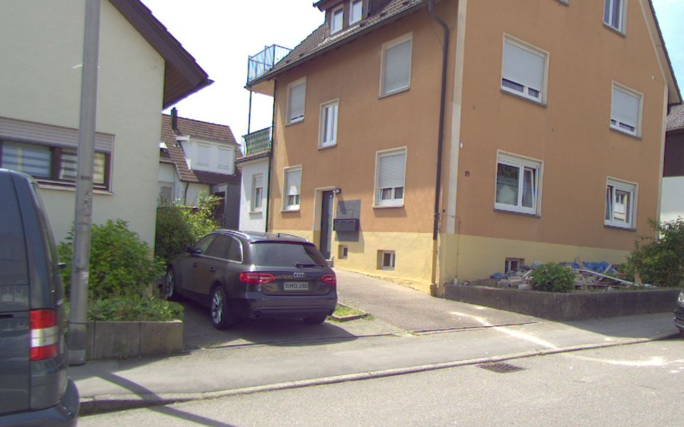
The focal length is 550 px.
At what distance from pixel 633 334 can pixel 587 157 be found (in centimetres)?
752

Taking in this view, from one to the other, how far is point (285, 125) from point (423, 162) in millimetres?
7359

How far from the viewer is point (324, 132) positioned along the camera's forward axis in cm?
1775

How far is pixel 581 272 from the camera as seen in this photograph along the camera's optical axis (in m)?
13.2

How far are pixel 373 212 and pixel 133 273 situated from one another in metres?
7.39

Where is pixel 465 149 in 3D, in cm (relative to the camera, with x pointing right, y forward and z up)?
(293, 1298, 144)

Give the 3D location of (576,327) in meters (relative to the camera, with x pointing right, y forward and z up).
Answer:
(4.24, 9.61, -1.98)

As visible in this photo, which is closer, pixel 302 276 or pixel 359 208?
pixel 302 276

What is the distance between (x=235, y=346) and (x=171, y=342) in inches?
32.3

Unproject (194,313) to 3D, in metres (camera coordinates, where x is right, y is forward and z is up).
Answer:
(-2.39, 9.17, -1.58)

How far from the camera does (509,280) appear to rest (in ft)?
38.7

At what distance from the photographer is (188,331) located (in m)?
8.02

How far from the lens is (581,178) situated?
51.3 ft

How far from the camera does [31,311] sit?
3292mm

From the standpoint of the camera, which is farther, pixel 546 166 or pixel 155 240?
pixel 546 166

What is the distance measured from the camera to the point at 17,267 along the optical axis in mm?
3306

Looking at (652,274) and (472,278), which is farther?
(652,274)

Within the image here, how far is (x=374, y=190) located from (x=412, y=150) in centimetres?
181

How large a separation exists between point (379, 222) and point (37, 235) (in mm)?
11374

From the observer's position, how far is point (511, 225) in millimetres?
13914

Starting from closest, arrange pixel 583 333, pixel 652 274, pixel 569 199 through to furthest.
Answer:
1. pixel 583 333
2. pixel 652 274
3. pixel 569 199

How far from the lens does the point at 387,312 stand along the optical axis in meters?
9.98

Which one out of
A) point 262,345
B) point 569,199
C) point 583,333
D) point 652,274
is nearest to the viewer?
point 262,345
